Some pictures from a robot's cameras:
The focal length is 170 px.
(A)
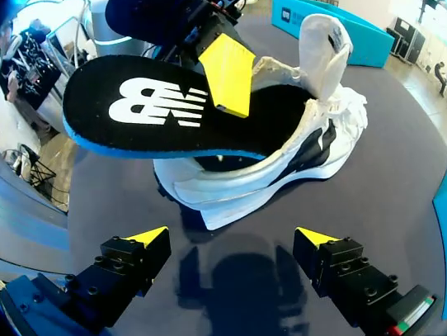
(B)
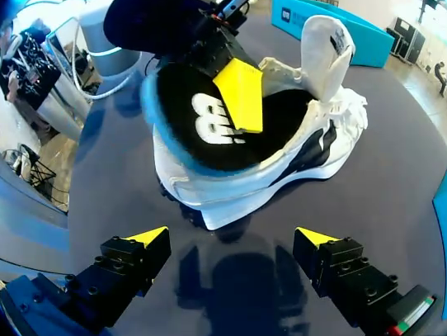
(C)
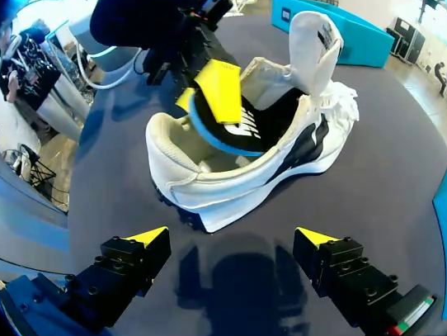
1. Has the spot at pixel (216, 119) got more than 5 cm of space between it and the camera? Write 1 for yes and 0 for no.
1
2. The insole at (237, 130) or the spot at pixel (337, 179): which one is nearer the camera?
the insole at (237, 130)
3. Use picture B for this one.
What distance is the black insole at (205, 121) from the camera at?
8.5 cm
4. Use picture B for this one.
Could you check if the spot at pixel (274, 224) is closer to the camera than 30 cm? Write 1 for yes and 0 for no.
1
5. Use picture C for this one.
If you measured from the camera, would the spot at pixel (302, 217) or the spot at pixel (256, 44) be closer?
the spot at pixel (302, 217)
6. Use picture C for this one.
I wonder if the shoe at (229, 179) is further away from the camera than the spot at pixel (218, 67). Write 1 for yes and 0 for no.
1
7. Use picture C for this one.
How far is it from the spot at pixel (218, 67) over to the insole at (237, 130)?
4.5 cm
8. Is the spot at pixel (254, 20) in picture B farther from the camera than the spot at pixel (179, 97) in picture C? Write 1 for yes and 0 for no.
1
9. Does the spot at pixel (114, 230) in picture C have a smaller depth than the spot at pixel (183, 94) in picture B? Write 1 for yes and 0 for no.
0
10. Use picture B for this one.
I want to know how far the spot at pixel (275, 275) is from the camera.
15.1 cm
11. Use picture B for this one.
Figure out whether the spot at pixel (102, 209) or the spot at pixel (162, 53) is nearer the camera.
the spot at pixel (162, 53)
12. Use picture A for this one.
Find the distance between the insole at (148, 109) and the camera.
6.1 cm
